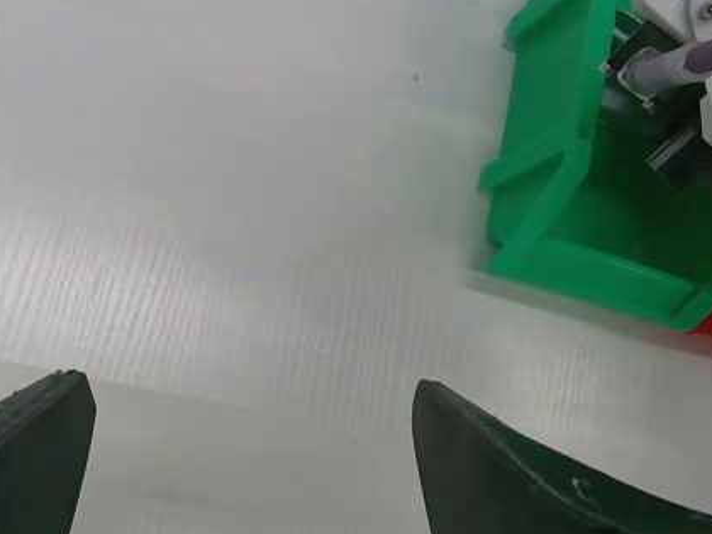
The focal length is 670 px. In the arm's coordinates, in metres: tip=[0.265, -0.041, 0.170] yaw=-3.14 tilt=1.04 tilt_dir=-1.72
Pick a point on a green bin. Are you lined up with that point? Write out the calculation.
Green bin: at (585, 224)
Going straight down, the gripper lands at: (176, 393)
Offset right in the picture ≈ 0.223 m
Offset up in the picture ≈ 0.097 m
Picture right, in the arm's axes = (cos(yaw), sin(yaw)) = (cos(-3.14), sin(-3.14)) = (-1.000, -0.002)
Picture up, in the arm's axes = (-sin(yaw), cos(yaw)) = (0.002, -1.000)
Move = offset right × picture right + offset up × picture up = 0.223 × (-1.000, -0.002) + 0.097 × (0.002, -1.000) = (-0.223, -0.097) m
Goal = tip + move = (0.265, -0.041) + (-0.223, -0.097) = (0.042, -0.138) m
Distance to move = √((-0.223)² + (-0.097)²) = 0.243 m
Lined up (within 0.02 m)? 0.243 ≥ 0.02, so no
